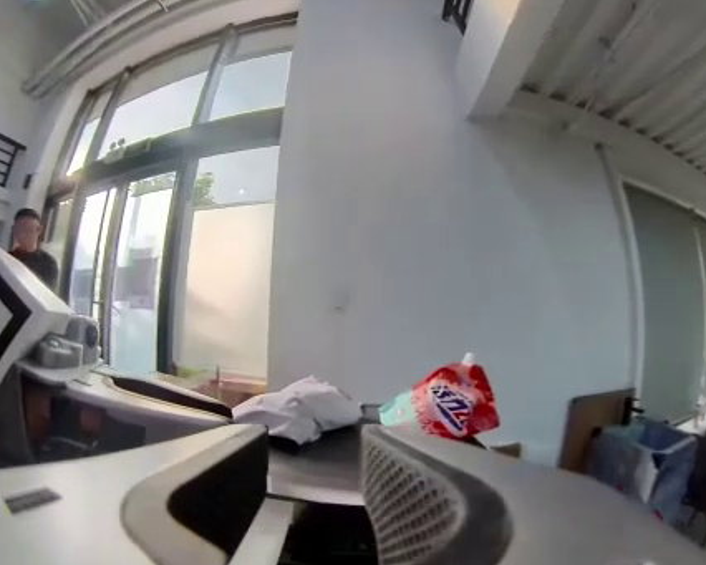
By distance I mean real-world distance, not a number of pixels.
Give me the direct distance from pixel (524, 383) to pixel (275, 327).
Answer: Looks like 1.37 m.
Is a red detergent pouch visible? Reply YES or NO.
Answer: YES
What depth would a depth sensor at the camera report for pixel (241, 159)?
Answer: 1.80 m, roughly.
